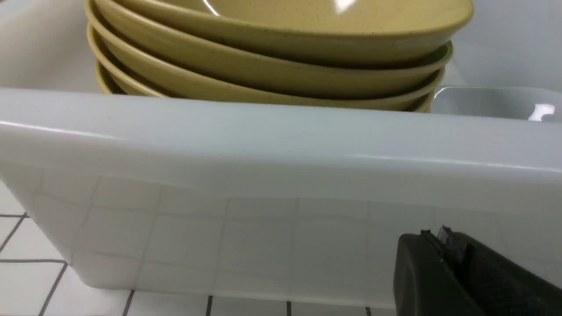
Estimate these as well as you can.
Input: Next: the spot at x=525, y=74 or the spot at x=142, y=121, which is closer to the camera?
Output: The spot at x=142, y=121
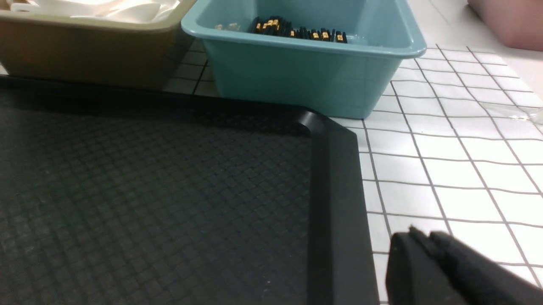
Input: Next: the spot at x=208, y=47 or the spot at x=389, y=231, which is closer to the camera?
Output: The spot at x=389, y=231
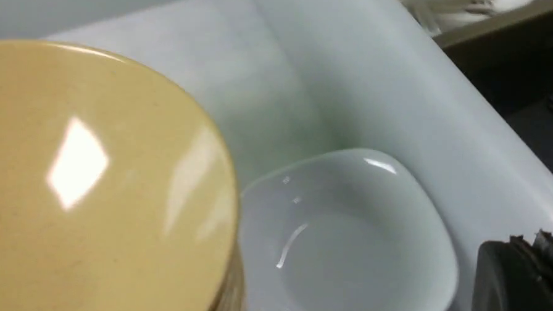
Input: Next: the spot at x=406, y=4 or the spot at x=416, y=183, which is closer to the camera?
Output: The spot at x=416, y=183
